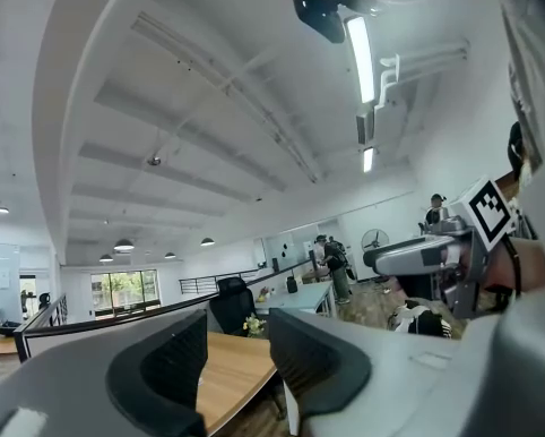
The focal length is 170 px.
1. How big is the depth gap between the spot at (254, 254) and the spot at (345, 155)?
about 1.23 meters
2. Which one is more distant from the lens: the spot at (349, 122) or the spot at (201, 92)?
the spot at (349, 122)
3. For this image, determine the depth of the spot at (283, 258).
about 6.21 meters
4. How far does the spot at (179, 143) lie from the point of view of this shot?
about 2.90 meters
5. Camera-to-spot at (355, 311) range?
about 2.82 meters
